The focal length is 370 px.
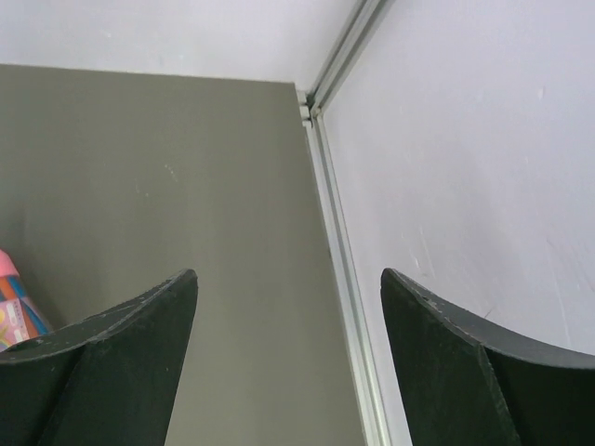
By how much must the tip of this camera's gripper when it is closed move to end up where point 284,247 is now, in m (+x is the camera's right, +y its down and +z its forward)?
(-0.014, 0.010, 0.365)

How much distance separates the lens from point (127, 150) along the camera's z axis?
48.7 centimetres

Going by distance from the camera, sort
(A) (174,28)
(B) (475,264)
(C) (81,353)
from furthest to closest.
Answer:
(A) (174,28), (B) (475,264), (C) (81,353)

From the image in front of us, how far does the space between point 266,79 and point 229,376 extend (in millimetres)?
448

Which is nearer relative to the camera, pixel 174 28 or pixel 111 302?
pixel 111 302

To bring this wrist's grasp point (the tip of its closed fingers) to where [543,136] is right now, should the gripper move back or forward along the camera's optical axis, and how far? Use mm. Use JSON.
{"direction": "forward", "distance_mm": 132}

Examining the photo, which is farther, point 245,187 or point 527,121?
point 245,187

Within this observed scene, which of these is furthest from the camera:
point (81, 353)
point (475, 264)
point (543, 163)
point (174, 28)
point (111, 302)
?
point (174, 28)

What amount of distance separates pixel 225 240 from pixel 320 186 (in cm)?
17.2

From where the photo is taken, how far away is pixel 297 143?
57.5 cm

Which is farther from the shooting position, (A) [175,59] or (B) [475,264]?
(A) [175,59]

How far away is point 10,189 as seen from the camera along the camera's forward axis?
1.406 feet

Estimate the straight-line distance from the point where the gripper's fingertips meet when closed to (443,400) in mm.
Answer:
76

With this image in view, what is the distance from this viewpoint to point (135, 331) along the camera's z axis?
3.53 inches

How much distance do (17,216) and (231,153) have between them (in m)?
0.273

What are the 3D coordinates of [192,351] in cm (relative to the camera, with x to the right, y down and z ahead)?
(-12.5, 15.1, 43.5)

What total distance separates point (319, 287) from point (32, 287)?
0.346 meters

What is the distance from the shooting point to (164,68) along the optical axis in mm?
529

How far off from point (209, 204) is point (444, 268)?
1.011 feet

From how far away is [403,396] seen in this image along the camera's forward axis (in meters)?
0.119

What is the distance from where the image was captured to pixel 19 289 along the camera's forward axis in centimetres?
37.6

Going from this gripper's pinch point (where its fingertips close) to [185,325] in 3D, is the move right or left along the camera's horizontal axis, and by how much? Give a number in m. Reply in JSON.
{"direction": "left", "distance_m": 0.037}

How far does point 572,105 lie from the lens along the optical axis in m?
0.260

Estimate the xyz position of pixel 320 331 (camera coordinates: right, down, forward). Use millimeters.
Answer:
(31, 142, 492)

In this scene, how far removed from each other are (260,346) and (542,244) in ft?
1.076

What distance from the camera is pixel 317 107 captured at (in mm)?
631

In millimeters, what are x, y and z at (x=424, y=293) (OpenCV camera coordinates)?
(40, 21, 113)
